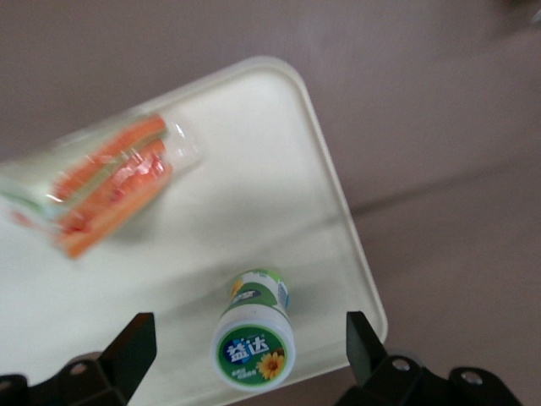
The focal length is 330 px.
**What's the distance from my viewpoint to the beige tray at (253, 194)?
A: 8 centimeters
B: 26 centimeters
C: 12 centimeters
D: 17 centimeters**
B

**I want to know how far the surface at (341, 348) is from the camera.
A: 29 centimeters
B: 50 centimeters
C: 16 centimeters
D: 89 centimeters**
A

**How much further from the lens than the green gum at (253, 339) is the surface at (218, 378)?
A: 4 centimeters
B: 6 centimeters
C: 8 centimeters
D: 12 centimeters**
D

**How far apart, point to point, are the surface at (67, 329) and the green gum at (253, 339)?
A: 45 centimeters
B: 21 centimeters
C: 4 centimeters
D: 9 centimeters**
B

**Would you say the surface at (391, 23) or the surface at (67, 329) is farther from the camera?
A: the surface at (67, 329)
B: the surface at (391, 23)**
A

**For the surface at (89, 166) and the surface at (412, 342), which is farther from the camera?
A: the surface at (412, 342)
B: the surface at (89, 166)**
A

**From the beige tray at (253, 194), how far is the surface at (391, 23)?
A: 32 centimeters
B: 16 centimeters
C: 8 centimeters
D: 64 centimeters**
B

